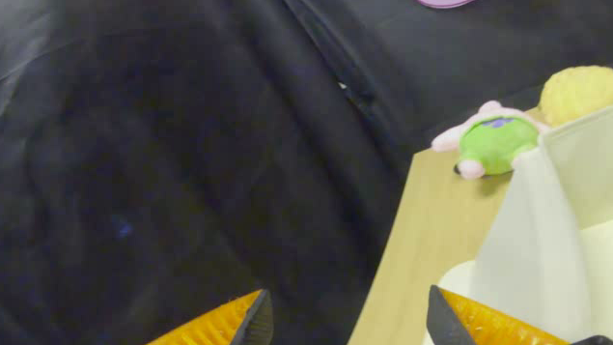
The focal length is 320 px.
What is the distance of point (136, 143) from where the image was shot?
0.49 metres

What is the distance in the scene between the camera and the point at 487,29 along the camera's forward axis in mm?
658

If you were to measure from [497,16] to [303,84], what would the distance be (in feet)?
1.86

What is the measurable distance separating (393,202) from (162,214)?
2.069 feet

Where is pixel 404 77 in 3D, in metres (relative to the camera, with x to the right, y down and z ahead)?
(0.284, -0.323, 0.865)

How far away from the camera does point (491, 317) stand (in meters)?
0.10

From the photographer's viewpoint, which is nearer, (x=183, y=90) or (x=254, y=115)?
(x=183, y=90)

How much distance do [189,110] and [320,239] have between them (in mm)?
418

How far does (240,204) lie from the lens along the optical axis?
59.6 cm

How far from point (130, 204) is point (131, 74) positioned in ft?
0.92

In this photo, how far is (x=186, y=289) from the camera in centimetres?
46.6

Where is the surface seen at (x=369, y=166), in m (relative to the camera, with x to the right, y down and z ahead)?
(0.174, -0.019, 0.872)

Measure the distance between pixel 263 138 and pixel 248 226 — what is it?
21.9 centimetres

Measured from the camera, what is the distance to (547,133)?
0.788 feet

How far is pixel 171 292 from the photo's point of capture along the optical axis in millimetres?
448

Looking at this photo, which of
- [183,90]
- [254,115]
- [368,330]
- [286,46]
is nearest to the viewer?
[368,330]

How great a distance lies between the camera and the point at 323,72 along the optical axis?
2.714 ft

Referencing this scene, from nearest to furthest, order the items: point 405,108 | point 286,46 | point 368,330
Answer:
point 368,330
point 286,46
point 405,108

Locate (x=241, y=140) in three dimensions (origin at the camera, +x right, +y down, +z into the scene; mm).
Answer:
(-135, -75, 642)

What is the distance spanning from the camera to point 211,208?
21.79 inches

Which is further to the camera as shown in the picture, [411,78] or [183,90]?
[411,78]

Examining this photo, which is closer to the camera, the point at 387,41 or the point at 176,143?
the point at 176,143

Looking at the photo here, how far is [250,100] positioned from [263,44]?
0.22m
